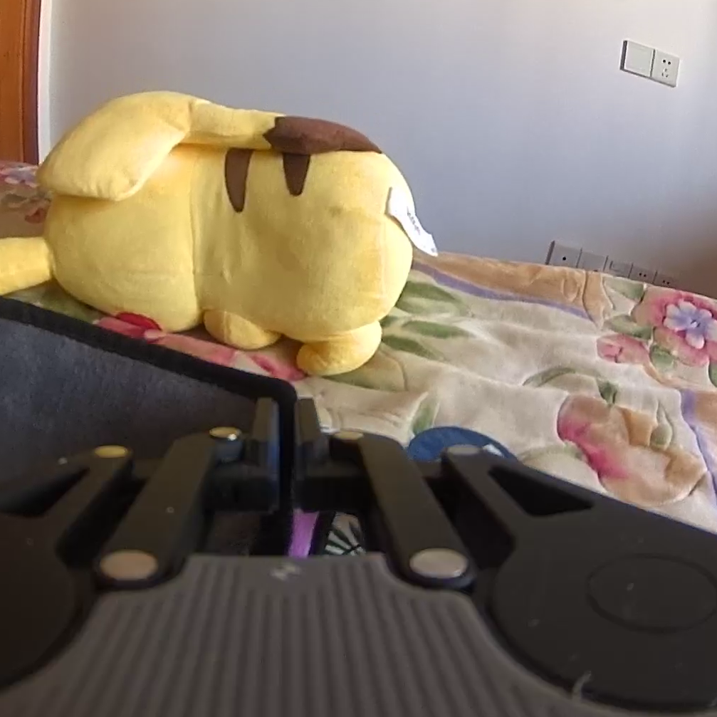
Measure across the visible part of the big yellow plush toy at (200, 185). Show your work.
Real size ≈ 21.5 cm
Opposite edges: (164, 328), (221, 105)
Size in the image = sqrt((221 - 164)^2 + (328 - 105)^2) = 230 px
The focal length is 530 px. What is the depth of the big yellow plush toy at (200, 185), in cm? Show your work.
Depth = focal length * real size / size in the image = 530 * 21.5 / 230 = 49.5 cm
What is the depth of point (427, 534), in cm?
6.1
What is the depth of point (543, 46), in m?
1.120
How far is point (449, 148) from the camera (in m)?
1.317
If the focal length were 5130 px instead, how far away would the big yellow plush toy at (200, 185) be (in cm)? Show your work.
Depth = focal length * real size / size in the image = 5130 * 21.5 / 230 = 479.5 cm
